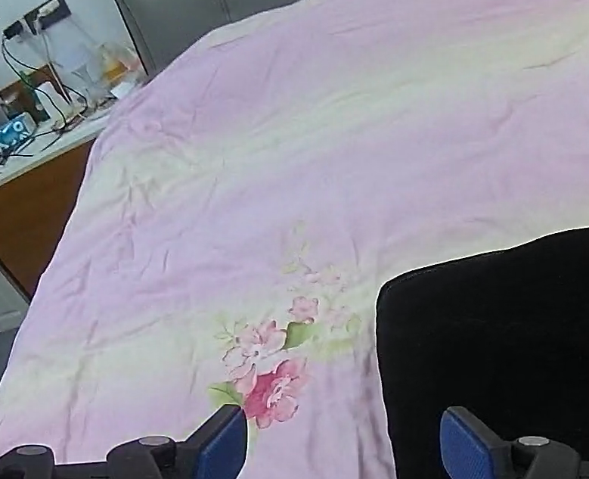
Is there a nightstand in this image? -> Yes
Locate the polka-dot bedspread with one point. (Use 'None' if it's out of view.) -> None
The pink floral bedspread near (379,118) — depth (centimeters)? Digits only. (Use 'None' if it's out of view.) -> 84
